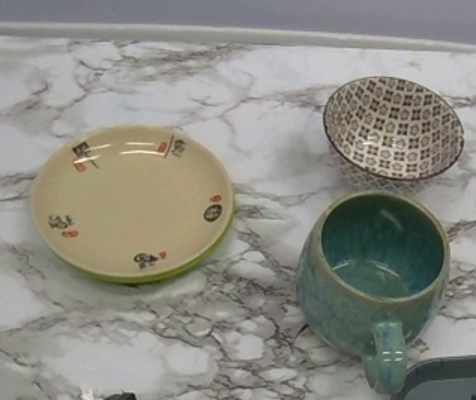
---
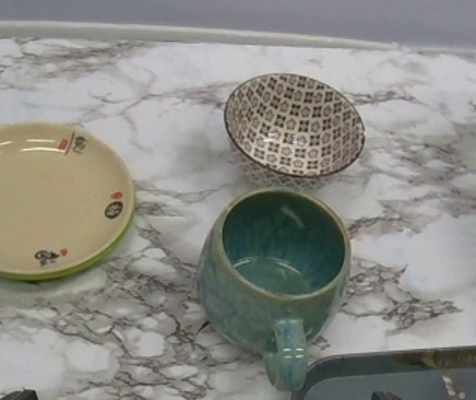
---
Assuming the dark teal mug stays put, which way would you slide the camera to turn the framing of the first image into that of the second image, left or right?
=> right
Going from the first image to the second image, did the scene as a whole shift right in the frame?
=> no
